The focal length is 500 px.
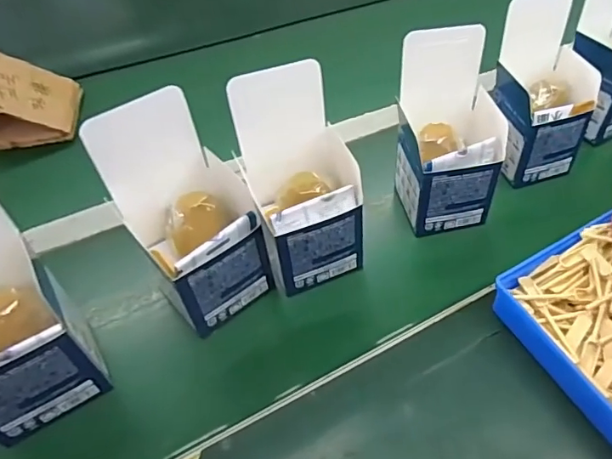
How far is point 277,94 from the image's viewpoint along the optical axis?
0.43 metres

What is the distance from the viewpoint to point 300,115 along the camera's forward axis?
1.466 feet

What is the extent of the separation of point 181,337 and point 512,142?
1.291 ft

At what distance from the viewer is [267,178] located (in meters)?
0.47

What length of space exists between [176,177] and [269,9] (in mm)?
530

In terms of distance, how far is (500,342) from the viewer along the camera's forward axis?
1.395 feet

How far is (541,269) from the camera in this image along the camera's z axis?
434 millimetres

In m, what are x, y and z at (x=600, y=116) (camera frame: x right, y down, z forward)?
(0.358, -0.137, 0.561)

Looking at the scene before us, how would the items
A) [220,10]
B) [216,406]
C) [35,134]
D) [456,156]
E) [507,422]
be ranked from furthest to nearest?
[220,10] > [35,134] > [216,406] > [456,156] > [507,422]

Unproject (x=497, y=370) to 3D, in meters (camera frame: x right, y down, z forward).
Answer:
(0.164, 0.120, 0.410)

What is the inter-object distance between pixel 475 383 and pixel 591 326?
0.351ft

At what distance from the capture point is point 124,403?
1.518 ft

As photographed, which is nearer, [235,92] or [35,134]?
[235,92]

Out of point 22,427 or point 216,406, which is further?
point 216,406

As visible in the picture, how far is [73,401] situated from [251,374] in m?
0.15

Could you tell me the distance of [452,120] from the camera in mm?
509

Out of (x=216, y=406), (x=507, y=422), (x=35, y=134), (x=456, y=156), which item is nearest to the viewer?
(x=507, y=422)

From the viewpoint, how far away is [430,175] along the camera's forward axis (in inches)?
17.83

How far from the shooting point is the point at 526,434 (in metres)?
0.38

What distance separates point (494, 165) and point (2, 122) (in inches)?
22.36

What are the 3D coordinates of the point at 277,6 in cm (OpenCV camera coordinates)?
(-4.5, -38.1, 86.6)

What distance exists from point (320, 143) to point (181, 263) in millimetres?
166
